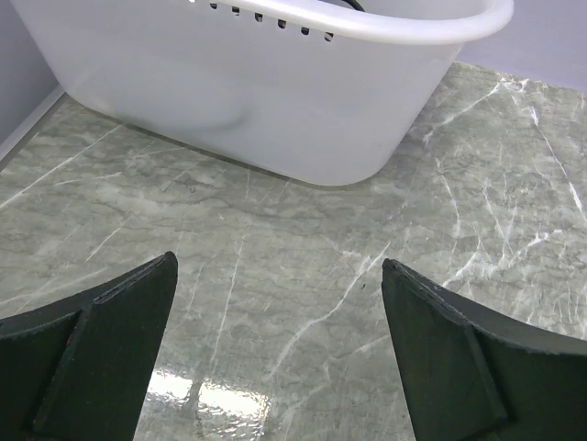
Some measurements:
[request] Would pixel x=133, y=16 be more than 8 centimetres from the camera in this shot? True or false?
[reply] True
[request] Distance between pixel x=168, y=282 and pixel x=74, y=112 please
Report lengths in centimetres. A rough figure will do. Answer in a sentence.
[reply] Taking depth into account, pixel x=168, y=282 and pixel x=74, y=112 are 24 centimetres apart.
[request] what is distance of pixel x=168, y=282 to the camera
Report lengths in centimetres. A rough figure will do. Answer in a sentence.
[reply] The distance between the lens and pixel x=168, y=282 is 14 centimetres.
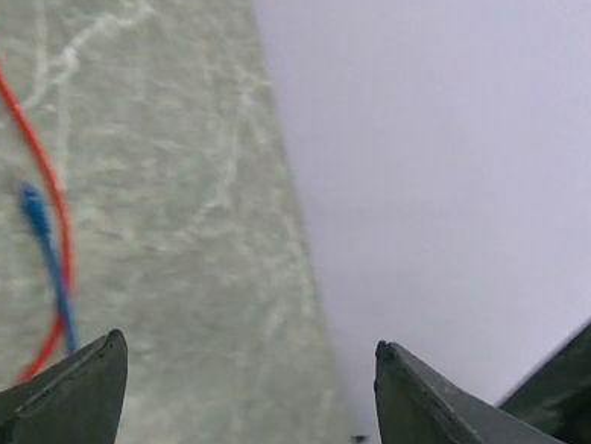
[request] Would pixel x=493, y=280 be more than 130 centimetres from the camera in this shot? True or false?
[reply] False
[request] Distance between pixel x=173, y=196 and pixel x=493, y=280 please
Report lengths in centimetres. A rough figure will do. Answer in a sentence.
[reply] Taking depth into account, pixel x=173, y=196 and pixel x=493, y=280 are 39 centimetres apart.
[request] what is distance of pixel x=195, y=405 to the camera
Report lengths in centimetres. A rough figure will do. Answer in a sentence.
[reply] The distance between the lens and pixel x=195, y=405 is 48 centimetres.
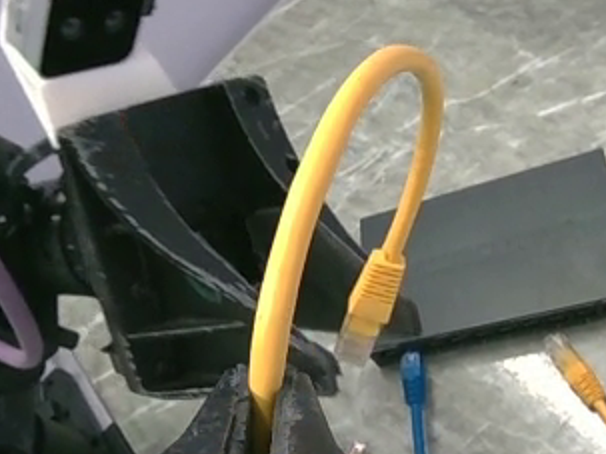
[request] Would pixel x=175, y=209 be more than 18 centimetres from the camera in this shot? True or false?
[reply] True
[request] Distance between pixel x=357, y=381 and pixel x=175, y=209 please
Report lengths in centimetres. A rough figure will do. Answer in a sentence.
[reply] Taking depth into account, pixel x=357, y=381 and pixel x=175, y=209 are 25 centimetres apart.
[request] what is distance of pixel x=441, y=433 to the camera
Report lengths in centimetres. A rough figure will do. Answer in a sentence.
[reply] The distance between the lens and pixel x=441, y=433 is 45 centimetres.
